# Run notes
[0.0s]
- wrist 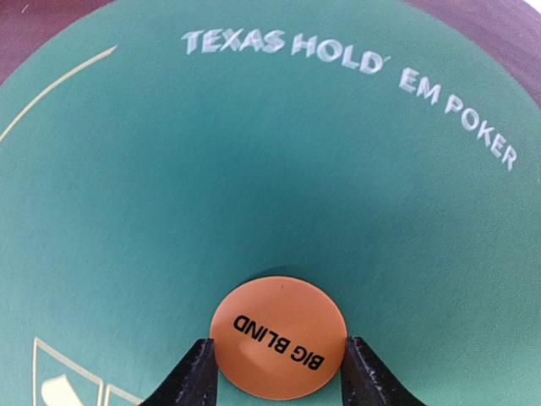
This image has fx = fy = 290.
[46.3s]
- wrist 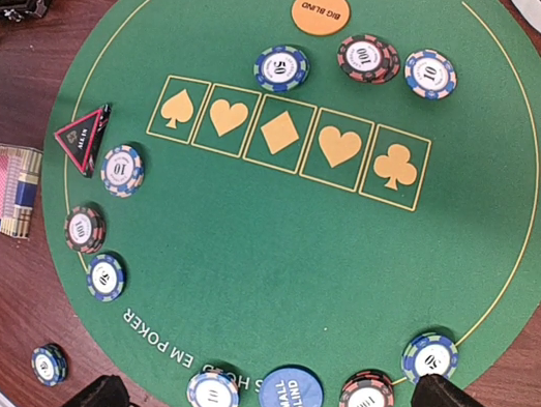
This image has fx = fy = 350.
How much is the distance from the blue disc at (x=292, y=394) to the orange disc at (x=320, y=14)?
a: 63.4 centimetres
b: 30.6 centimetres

b

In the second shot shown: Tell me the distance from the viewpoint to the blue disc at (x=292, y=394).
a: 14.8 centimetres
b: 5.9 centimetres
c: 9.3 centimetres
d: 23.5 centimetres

d

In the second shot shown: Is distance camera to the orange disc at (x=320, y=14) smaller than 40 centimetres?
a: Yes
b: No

a

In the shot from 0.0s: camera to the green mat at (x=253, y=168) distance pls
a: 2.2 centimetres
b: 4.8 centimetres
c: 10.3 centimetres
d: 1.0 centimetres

c

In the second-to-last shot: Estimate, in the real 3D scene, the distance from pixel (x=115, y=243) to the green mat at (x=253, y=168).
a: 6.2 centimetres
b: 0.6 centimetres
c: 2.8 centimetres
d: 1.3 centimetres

a

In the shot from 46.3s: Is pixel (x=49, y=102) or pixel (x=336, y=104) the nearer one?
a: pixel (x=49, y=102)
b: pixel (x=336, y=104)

b

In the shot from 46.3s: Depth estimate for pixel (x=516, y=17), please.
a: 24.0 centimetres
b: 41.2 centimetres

a

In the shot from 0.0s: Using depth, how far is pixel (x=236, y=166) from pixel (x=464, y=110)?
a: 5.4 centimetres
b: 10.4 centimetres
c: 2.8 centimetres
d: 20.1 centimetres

b

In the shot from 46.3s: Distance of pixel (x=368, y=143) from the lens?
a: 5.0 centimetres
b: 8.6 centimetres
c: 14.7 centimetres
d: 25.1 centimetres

d

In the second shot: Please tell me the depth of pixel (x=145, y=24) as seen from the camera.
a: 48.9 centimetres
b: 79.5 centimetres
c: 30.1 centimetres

c

